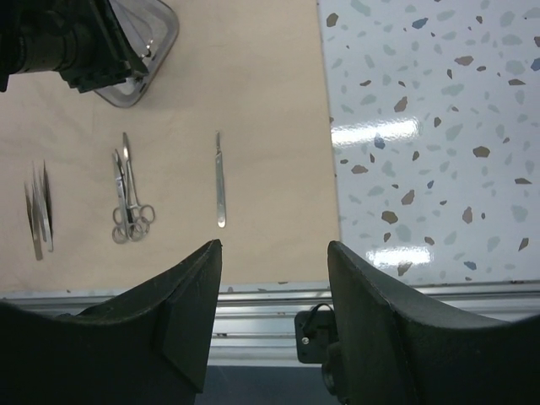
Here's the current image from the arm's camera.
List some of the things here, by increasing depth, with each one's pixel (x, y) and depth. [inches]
metal surgical scissors: [145, 213], 19.7 in
metal surgical scissors: [129, 228], 19.8 in

